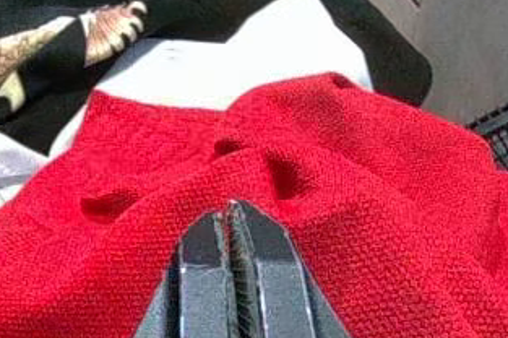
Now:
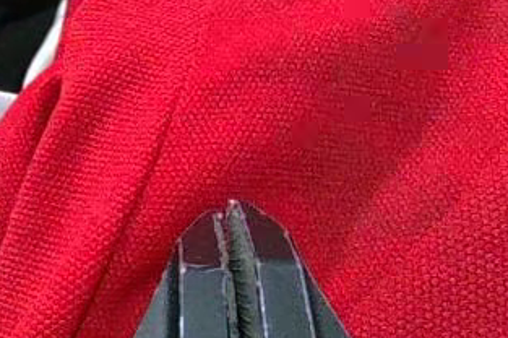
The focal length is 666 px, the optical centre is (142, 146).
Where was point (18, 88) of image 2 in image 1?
[47, 151]
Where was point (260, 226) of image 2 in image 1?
on the gripper
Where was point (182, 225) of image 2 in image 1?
hidden
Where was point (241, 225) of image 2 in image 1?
on the gripper
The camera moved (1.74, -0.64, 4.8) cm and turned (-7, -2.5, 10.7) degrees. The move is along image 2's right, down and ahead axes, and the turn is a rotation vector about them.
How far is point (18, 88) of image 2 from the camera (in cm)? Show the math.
Same point in image 1: (47, 151)
Lens distortion: small
Without the rotation = (47, 151) rotated by (7, 2.5, -10.7) degrees = (71, 85)
Disparity in x = 71 - 18 = 53 px
Pixels from centre = 71 - 142 = -71 px
Depth = (focal length * move right - pixels from centre * move ahead) / disparity = (666 * 1.74 - (-71) * 4.8) / 53 = (1158.84 - (-340.8)) / 53 = 1499.64 / 53 = 28.3 cm
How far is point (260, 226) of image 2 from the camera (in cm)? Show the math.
Same point in image 1: it moves with the camera, so can't triangulate
Depth ~ 9.1 cm
